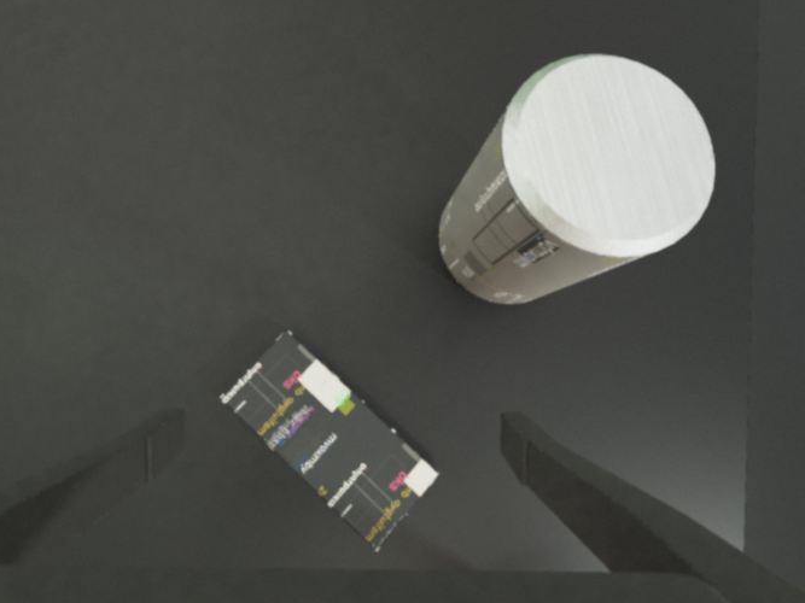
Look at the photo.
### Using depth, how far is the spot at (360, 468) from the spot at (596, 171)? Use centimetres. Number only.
16.1

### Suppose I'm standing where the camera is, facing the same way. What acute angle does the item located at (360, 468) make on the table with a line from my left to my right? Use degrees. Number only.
42

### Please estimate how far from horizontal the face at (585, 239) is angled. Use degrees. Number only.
44

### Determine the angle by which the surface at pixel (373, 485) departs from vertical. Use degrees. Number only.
90

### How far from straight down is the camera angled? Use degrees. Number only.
12

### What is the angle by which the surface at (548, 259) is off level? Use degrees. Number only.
90

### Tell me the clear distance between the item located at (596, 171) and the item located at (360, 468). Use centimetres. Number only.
8.0

